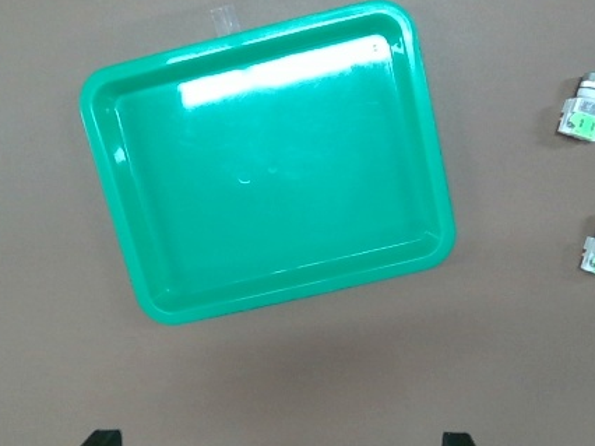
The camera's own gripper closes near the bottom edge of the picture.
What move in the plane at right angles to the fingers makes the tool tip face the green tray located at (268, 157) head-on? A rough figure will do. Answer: Left 4 cm and up 11 cm
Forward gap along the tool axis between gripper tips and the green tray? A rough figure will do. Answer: 40 cm
